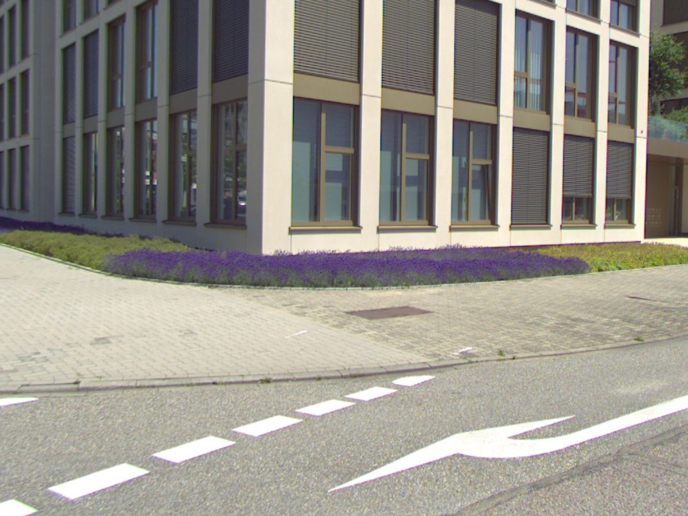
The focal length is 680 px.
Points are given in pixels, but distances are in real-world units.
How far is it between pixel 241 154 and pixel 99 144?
9.24 metres

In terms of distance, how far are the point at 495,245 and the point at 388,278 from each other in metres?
8.72

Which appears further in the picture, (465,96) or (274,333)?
(465,96)

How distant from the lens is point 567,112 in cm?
2255

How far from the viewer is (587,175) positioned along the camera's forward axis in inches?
922

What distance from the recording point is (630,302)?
39.1ft

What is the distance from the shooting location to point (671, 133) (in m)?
32.2

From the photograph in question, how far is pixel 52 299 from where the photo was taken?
10.5m

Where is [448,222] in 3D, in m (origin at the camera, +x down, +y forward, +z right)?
(-0.97, 19.02, 2.95)

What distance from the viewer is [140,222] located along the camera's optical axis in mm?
21280

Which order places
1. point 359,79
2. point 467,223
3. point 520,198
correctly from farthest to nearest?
point 520,198 > point 467,223 > point 359,79

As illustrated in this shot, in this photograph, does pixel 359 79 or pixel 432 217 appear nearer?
pixel 359 79

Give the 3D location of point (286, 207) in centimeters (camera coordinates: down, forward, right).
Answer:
(-114, 1577, -133)

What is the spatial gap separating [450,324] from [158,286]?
5.38 metres

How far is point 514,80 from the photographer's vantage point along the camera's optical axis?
804 inches

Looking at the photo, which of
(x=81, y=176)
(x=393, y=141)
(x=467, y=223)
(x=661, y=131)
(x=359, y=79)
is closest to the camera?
(x=359, y=79)

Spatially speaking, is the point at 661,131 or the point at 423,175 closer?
the point at 423,175

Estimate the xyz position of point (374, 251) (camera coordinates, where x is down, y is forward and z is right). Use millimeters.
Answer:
(-165, 16723, 760)

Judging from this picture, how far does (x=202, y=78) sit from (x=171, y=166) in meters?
3.17

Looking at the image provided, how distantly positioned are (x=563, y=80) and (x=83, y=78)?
17.7m

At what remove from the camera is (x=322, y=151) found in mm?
16521

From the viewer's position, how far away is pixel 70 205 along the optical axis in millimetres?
27458

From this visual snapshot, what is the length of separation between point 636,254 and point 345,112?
358 inches
